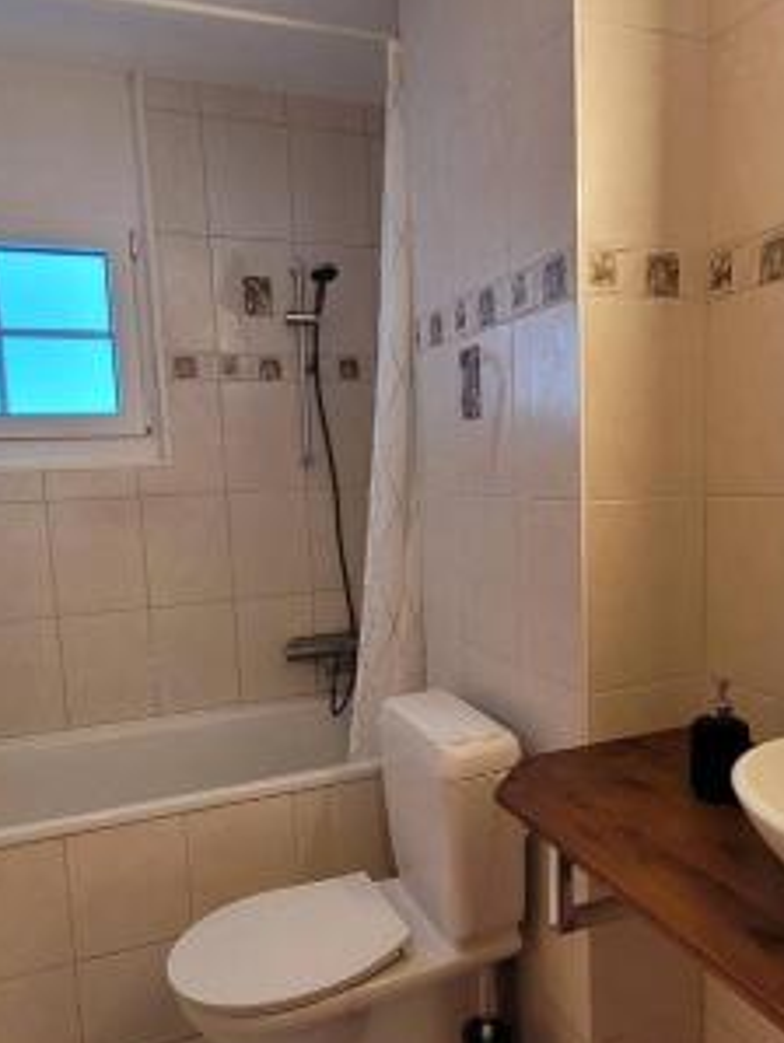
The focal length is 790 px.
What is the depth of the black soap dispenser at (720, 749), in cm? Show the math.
Edge pixels: (722, 679), (722, 804)
True span ≈ 16.5 cm
Span in pixels = 804 − 679 = 125 px
Depth = focal length × true span / span in pixels = 790 × 16.5 / 125 = 104.3 cm
